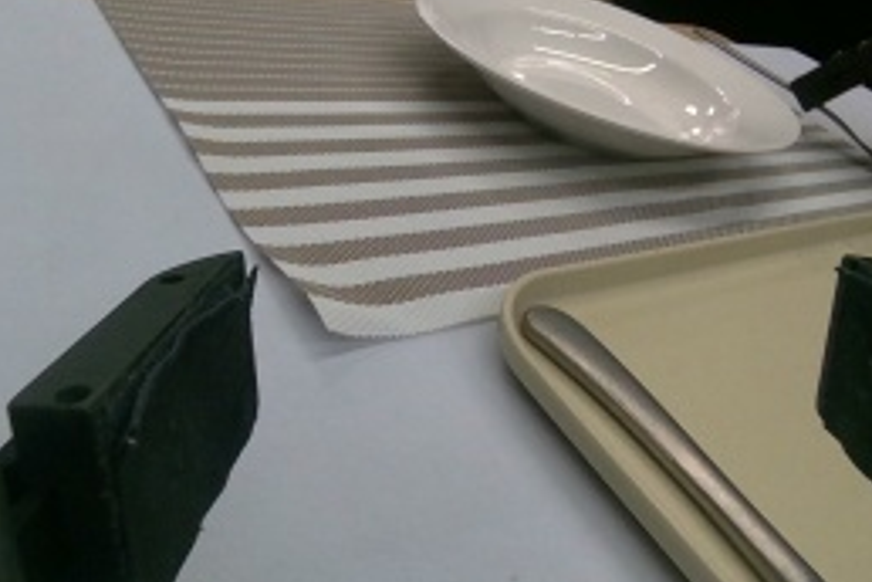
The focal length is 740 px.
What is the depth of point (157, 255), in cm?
21.5
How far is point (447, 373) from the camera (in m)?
0.209
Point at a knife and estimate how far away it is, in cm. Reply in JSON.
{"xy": [694, 488], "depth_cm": 18.8}
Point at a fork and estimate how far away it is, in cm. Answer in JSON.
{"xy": [846, 133], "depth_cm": 53.4}
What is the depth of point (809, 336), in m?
0.278
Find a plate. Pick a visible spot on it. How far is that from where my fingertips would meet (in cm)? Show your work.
Where the fingertips would meet: at (528, 297), depth: about 11.2 cm
Plate: at (610, 62), depth: about 45.7 cm
Forward = object depth - fingertip depth = 45.7 - 11.2 = 34.5 cm
Right of the fingertips: about 8.2 cm
Down from the fingertips: about -14.0 cm
Distance = sqrt(forward^2 + right^2 + down^2) = sqrt(34.5^2 + 8.2^2 + (-14.0)^2) = 38.1 cm
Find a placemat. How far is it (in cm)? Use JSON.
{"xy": [424, 167], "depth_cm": 30.5}
